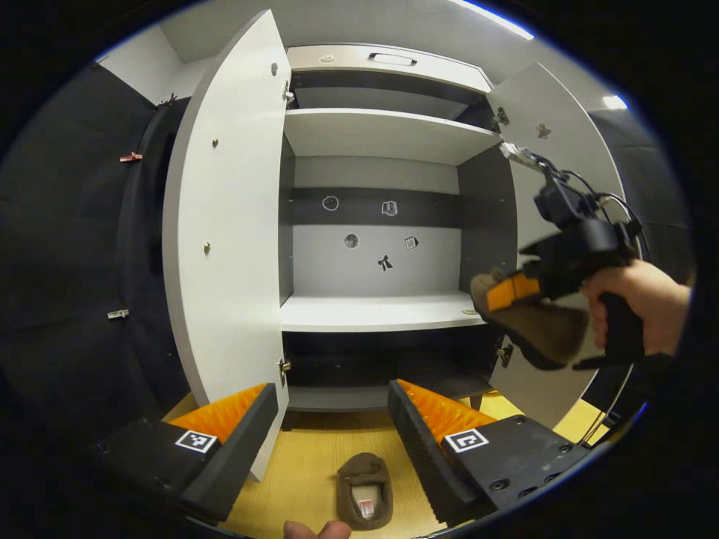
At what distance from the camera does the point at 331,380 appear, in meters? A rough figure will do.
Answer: 0.49 m.
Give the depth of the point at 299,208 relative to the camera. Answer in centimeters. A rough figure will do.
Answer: 62 cm.
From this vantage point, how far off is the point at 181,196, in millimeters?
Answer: 115 mm.
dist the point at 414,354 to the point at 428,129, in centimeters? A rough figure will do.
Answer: 65 cm.
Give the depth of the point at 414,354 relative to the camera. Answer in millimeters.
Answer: 624 mm.
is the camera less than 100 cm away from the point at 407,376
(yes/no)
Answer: Yes.
